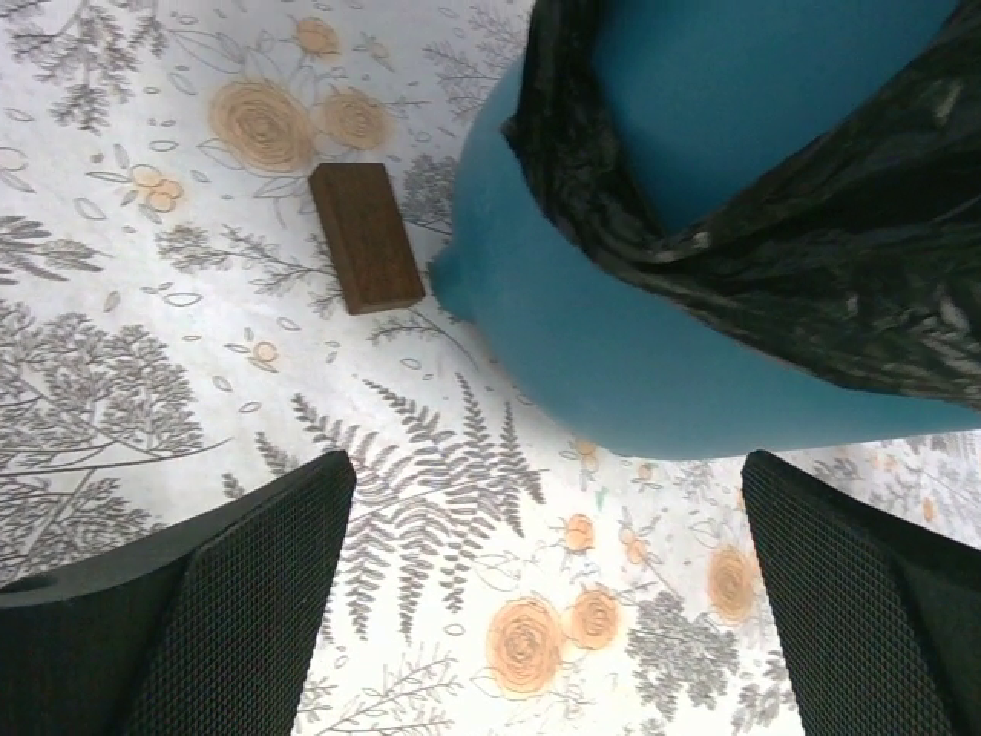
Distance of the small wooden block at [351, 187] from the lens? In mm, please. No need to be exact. It's 262 mm away.
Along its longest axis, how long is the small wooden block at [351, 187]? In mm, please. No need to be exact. Around 61 mm, longest side.
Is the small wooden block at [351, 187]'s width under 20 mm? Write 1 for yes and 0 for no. 0
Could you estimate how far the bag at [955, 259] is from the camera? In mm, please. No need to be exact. Close to 123 mm.
